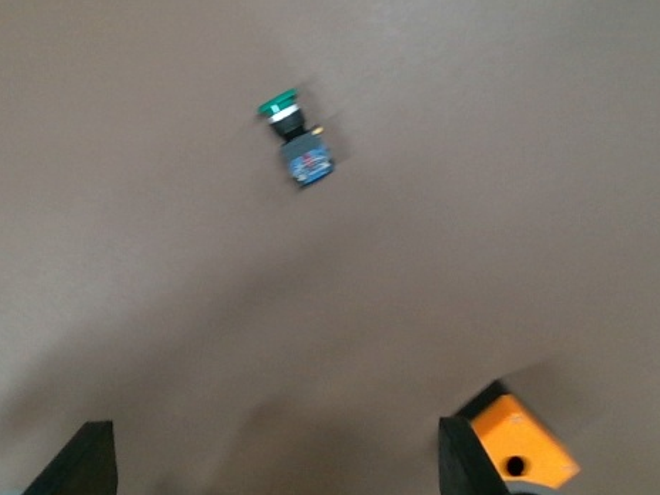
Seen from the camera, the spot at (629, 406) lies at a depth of 53.8 centimeters.
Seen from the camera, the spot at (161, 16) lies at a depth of 46.1 centimeters.
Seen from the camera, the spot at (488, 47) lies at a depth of 45.9 centimeters.
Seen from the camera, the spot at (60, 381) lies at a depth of 55.3 centimeters.
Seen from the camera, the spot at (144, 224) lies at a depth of 50.9 centimeters.
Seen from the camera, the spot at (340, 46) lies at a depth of 46.3 centimeters.
